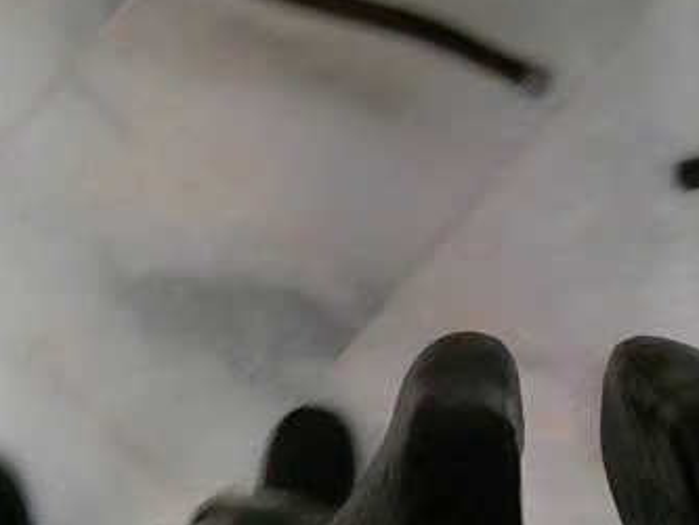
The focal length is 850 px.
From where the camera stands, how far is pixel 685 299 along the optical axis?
653mm

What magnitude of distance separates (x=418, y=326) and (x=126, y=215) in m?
0.249

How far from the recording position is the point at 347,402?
0.660 metres

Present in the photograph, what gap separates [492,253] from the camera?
667mm

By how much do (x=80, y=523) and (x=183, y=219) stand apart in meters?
0.249

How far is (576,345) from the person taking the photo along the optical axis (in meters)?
0.652

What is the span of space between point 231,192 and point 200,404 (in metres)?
0.170

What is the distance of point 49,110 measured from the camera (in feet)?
2.357

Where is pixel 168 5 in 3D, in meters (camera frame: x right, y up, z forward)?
(-0.146, 0.210, 0.723)

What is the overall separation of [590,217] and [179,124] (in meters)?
0.340

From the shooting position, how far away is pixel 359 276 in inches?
26.54

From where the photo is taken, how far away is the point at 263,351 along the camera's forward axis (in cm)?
67.2

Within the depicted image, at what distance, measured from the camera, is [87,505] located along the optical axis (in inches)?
26.27

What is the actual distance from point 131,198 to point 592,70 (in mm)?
391

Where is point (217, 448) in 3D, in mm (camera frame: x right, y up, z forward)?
(-101, -145, 664)

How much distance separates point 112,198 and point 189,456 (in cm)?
21.5

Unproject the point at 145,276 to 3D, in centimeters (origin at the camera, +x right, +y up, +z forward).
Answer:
(-15.9, -1.2, 68.9)

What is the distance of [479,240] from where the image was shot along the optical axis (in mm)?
670
